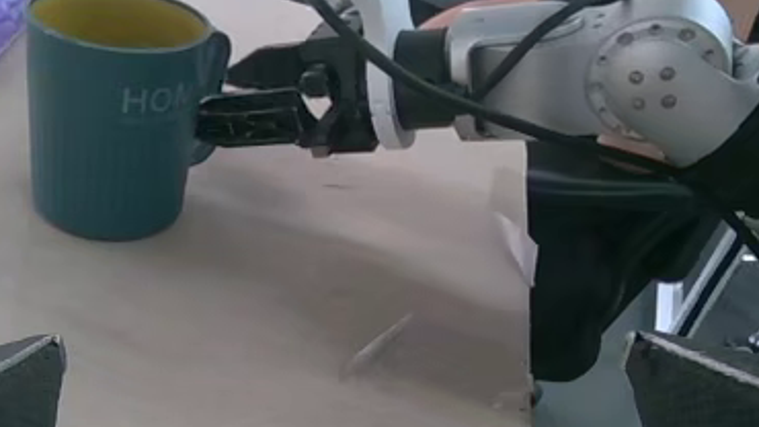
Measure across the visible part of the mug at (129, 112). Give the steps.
True size ≈ 7.3 cm
Endpoints: (29, 112), (195, 112)
Apparent size = 195 - 29 = 166 px
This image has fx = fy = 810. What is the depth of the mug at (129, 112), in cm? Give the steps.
Distance = focal length · true size / apparent size = 810 · 7.3 / 166 = 35.6 cm
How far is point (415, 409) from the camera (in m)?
0.322
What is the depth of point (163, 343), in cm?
32.8
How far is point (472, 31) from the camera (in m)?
0.350
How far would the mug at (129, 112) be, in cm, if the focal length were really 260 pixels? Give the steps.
Distance = focal length · true size / apparent size = 260 · 7.3 / 166 = 11.4 cm
